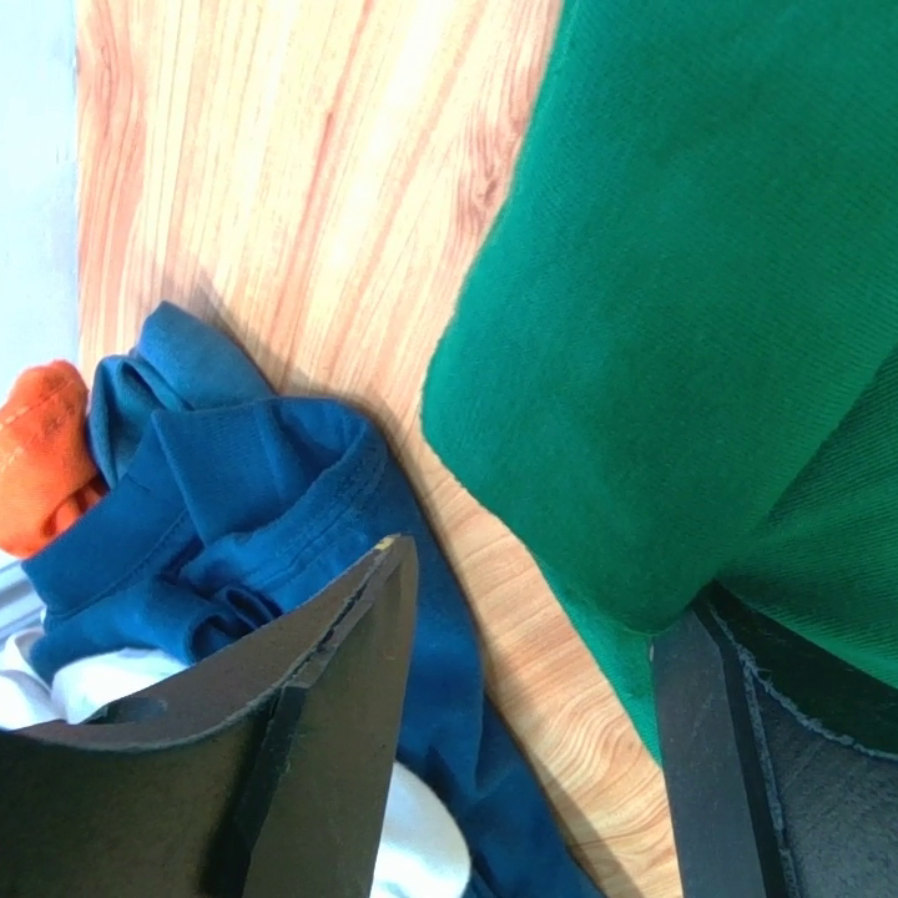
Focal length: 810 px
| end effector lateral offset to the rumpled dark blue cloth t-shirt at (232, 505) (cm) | left by 7.3 |
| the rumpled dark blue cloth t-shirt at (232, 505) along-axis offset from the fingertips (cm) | 3.5 |
